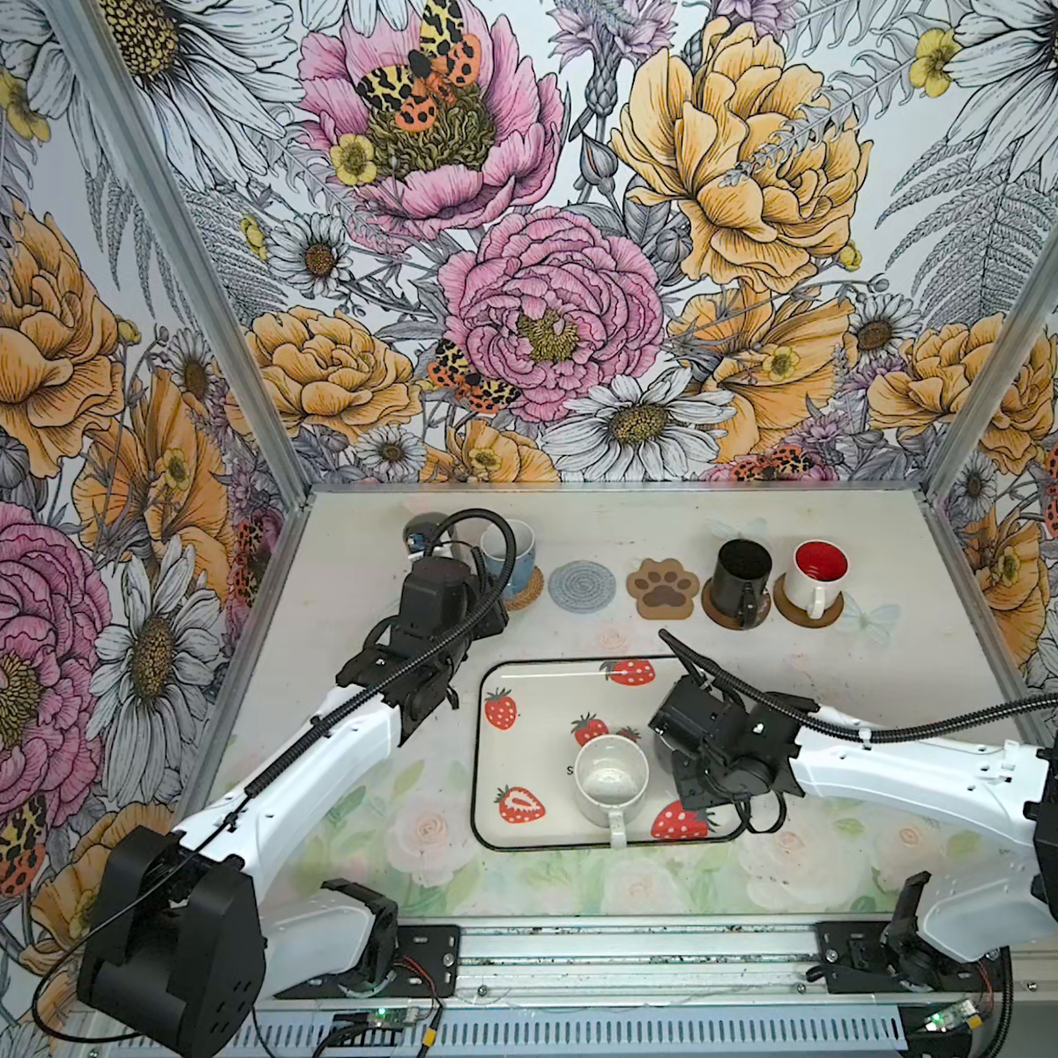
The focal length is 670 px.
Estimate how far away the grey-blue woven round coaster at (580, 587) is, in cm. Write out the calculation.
Actual size ~ 11.4 cm
Opposite edges: (546, 587), (615, 587)
Apparent size = 615 - 546 = 69 px
Depth = focal length * actual size / apparent size = 670 * 11.4 / 69 = 110.7 cm
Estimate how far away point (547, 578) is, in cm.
111.4
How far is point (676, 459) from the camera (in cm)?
124.7
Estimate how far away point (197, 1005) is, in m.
0.400
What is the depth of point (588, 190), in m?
0.898
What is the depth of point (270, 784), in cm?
47.8
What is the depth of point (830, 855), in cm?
83.6
